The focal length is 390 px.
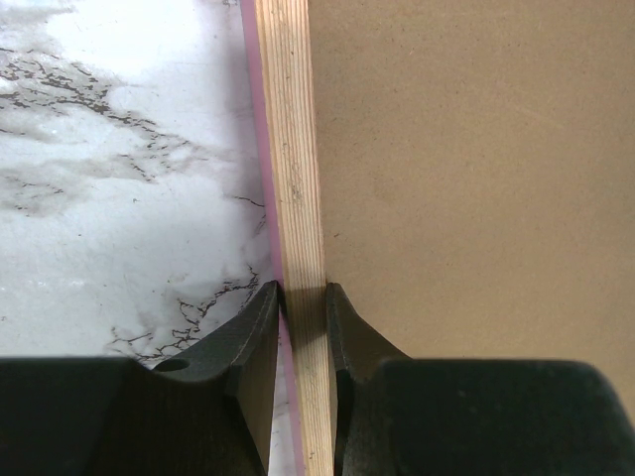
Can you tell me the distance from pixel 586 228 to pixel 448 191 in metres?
0.088

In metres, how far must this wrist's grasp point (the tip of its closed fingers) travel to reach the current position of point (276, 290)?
0.016

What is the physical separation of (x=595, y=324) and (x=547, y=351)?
0.035 meters

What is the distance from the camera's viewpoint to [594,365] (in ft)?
0.768

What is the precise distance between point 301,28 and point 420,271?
103 mm

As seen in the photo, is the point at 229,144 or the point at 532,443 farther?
the point at 229,144

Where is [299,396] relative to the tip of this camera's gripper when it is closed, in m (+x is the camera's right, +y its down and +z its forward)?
(-0.002, 0.042, 0.004)

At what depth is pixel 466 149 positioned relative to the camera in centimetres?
15.1

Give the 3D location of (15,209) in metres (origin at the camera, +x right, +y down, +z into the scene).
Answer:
(-0.093, -0.010, 0.117)

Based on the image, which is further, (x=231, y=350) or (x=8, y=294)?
(x=8, y=294)

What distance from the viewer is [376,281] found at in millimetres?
158

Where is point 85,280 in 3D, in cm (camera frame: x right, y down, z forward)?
(-7.9, 1.3, 13.0)

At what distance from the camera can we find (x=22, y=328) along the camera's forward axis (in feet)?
0.421

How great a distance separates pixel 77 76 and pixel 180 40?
0.031 m

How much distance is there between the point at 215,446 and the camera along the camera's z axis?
0.203ft

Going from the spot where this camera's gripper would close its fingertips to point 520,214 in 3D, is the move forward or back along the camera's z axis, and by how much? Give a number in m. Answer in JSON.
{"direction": "forward", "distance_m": 0.023}

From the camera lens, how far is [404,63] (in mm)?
131

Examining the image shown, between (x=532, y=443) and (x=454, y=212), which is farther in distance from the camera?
(x=454, y=212)

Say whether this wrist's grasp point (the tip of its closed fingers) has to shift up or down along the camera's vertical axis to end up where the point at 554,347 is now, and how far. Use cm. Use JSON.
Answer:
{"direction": "down", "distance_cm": 4.0}

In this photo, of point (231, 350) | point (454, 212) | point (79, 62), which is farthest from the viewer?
point (454, 212)

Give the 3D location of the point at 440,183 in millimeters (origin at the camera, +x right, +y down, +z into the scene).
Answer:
(47, -23, 152)

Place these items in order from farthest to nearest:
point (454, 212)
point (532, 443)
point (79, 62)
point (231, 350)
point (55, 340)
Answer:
point (454, 212), point (55, 340), point (79, 62), point (231, 350), point (532, 443)

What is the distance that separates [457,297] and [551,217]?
5.8 cm

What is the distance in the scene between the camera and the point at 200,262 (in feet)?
0.464

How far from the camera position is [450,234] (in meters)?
0.162

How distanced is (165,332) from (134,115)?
7.8 centimetres

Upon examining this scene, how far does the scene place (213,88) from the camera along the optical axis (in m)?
0.124
